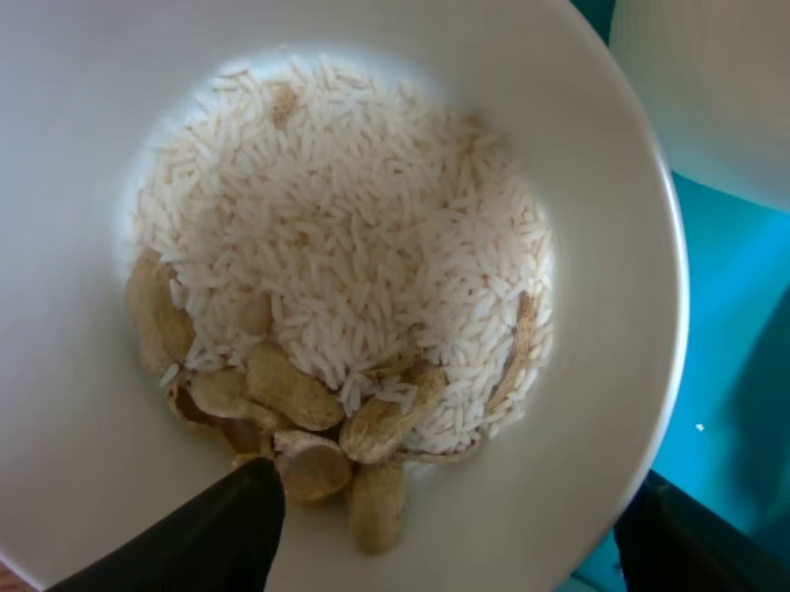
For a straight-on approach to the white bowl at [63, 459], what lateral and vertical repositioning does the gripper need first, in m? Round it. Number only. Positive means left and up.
+0.07, +0.00

